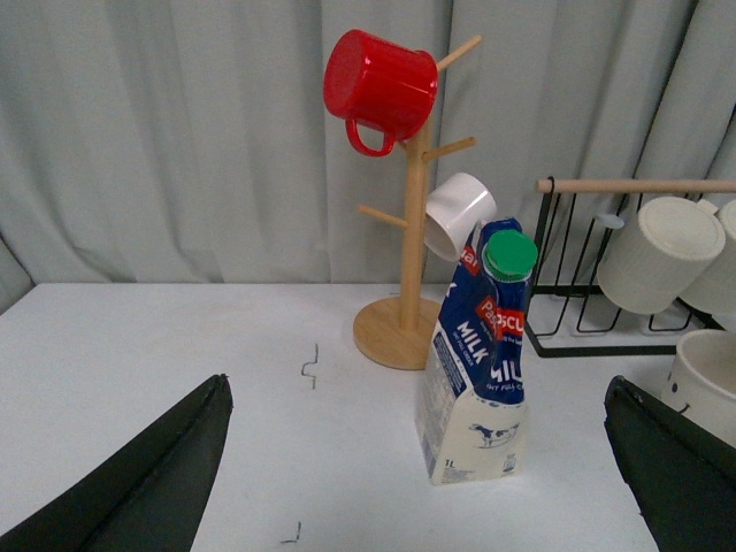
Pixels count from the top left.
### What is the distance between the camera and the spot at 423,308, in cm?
About 55.2 centimeters.

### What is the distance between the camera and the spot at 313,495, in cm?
About 35.7 centimeters.

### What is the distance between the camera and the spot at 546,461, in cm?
About 38.4 centimeters.

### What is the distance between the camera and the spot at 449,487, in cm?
About 36.3 centimeters.

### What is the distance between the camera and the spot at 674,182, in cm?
About 46.4 centimeters.

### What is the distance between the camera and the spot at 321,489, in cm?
About 36.1 centimeters.

